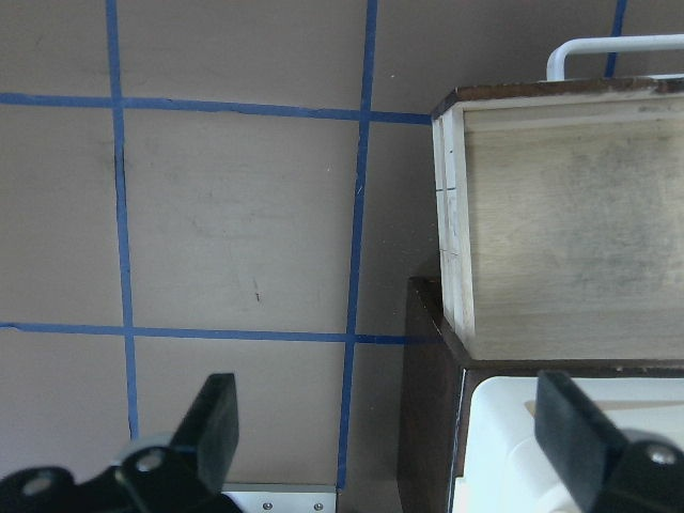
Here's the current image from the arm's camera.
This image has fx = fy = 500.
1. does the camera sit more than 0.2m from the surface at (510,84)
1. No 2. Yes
2. Yes
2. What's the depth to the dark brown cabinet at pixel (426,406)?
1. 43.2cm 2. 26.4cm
1. 43.2cm
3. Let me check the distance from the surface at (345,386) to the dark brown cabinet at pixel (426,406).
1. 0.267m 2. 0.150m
2. 0.150m
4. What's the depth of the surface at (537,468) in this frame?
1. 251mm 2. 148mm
1. 251mm
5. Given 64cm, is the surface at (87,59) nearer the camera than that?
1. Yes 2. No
1. Yes
